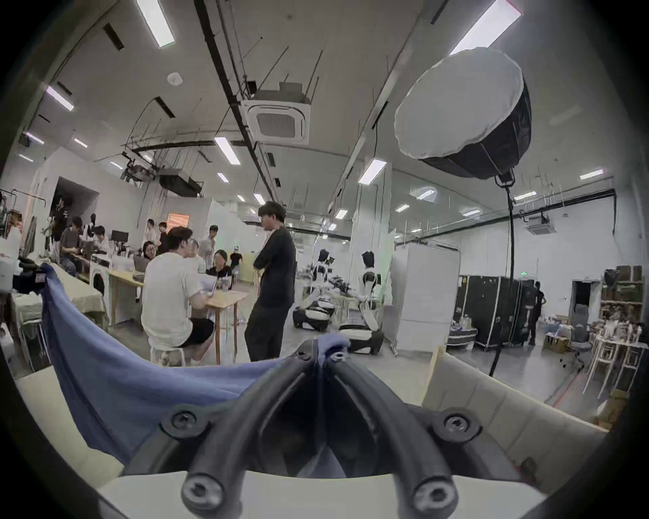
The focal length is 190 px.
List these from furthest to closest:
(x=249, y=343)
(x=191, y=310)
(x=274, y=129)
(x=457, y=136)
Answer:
(x=274, y=129) > (x=249, y=343) > (x=191, y=310) > (x=457, y=136)

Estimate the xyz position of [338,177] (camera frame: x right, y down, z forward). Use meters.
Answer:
(0.535, -3.073, 6.795)

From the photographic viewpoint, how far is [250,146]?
3575mm

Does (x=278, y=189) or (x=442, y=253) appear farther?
(x=278, y=189)

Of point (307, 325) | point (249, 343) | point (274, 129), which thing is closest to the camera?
point (249, 343)

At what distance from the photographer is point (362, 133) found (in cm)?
350.4

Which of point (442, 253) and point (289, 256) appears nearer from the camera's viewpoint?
point (289, 256)

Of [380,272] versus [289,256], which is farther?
[380,272]

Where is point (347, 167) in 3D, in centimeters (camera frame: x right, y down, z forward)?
(65.2, -260.4, 502.8)

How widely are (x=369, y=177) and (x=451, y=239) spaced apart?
572.4 centimetres

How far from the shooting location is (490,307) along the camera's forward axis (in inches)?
105.40

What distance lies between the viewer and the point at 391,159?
5.412 metres

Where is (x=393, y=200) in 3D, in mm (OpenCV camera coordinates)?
(2661, -2283, 6937)

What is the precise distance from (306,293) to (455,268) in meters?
2.818

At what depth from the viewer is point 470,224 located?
238.13 inches

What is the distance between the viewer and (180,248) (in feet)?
3.860

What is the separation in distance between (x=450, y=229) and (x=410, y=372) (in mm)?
7354

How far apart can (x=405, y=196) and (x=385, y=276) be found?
15.994ft

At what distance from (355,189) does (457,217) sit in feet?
15.848

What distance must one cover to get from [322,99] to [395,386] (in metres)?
5.310

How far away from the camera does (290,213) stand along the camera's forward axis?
29.138 feet

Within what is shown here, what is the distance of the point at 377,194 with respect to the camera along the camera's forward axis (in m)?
5.844

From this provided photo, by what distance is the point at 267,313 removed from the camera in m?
1.478
